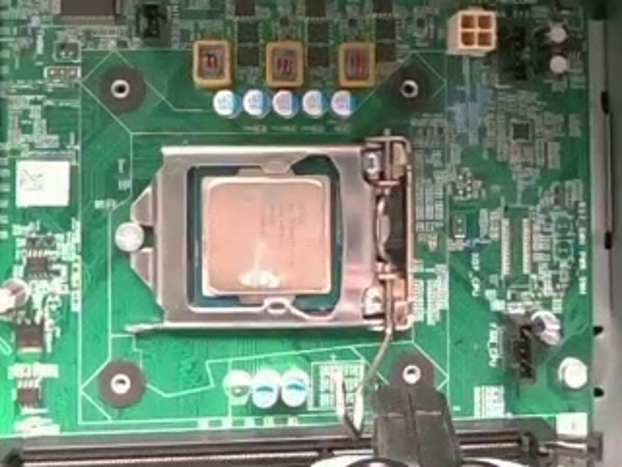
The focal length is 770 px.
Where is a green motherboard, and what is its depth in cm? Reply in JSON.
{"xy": [216, 61], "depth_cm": 19.2}
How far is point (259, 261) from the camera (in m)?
0.19
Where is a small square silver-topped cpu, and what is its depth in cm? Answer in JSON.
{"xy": [265, 222], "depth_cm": 19.2}
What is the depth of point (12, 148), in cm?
19.4
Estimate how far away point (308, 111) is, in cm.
19.2
